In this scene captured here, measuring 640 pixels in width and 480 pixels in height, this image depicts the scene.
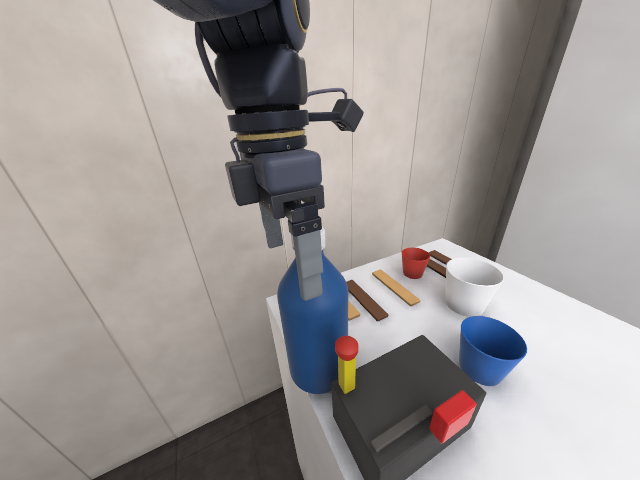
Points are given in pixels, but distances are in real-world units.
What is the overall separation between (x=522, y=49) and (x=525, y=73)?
11.3 cm

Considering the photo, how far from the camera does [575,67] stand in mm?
732

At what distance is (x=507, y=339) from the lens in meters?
0.38

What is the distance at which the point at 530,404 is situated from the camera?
1.146ft

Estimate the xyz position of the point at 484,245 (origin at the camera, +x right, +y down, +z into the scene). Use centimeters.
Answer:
(107.5, 3.6, 158.5)

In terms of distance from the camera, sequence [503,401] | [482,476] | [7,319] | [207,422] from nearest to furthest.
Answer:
[482,476], [503,401], [7,319], [207,422]

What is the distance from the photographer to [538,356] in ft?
1.36

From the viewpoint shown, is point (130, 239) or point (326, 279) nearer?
point (326, 279)

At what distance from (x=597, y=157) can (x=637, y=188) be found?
0.423 feet

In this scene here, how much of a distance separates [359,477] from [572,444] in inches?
10.77

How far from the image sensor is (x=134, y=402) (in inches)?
35.65

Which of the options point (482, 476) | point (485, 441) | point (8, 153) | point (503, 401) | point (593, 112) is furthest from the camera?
point (593, 112)

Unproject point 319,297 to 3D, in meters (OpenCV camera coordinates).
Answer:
(-0.001, 0.070, 0.297)

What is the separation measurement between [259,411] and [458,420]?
120.2 cm

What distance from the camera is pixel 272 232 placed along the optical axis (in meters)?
0.32

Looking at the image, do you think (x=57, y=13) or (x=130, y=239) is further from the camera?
(x=130, y=239)

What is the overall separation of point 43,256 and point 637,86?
5.284 ft

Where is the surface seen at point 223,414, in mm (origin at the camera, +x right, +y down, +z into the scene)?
(-454, 820, 1140)

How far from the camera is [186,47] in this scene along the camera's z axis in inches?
22.95

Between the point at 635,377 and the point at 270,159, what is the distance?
2.043 feet

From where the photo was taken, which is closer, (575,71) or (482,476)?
(482,476)

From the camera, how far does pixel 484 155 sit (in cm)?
122.6

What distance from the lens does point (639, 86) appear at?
638 mm
